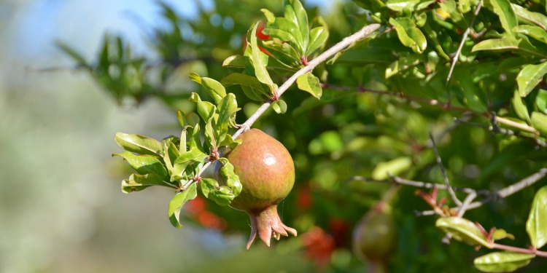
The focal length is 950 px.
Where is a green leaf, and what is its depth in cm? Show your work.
Location: (259, 60)
Edges: (252, 28), (272, 89)
Span in pixels = √((272 - 252)² + (89 - 28)²) = 64 px
True span ≈ 4.6 cm
Depth = focal length × true span / span in pixels = 950 × 4.6 / 64 = 68.3 cm
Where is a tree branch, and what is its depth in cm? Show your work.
Location: (293, 79)
Edges: (181, 187), (379, 24)
Span in pixels = √((379 - 181)² + (187 - 24)²) = 256 px
True span ≈ 19.0 cm
Depth = focal length × true span / span in pixels = 950 × 19.0 / 256 = 70.5 cm
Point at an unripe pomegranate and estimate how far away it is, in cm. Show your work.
Location: (262, 183)
Edges: (256, 129), (269, 245)
Span in pixels = √((269 - 256)² + (245 - 129)²) = 117 px
True span ≈ 8.1 cm
Depth = focal length × true span / span in pixels = 950 × 8.1 / 117 = 65.8 cm
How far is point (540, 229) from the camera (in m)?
0.755
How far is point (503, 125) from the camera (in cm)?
77.9
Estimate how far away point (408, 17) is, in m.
0.732
